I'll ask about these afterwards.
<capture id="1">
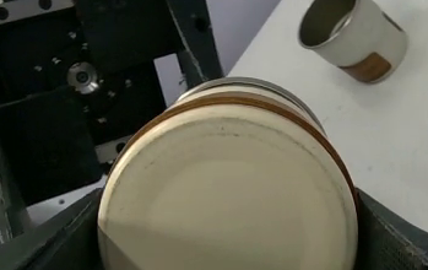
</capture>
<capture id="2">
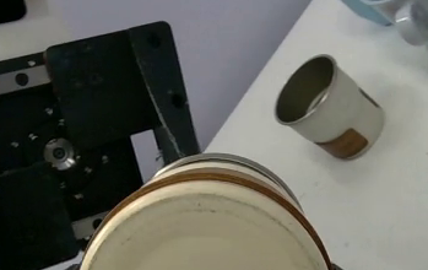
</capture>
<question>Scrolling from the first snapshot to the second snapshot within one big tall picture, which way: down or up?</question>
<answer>Up</answer>
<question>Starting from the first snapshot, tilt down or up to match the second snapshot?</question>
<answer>Up</answer>
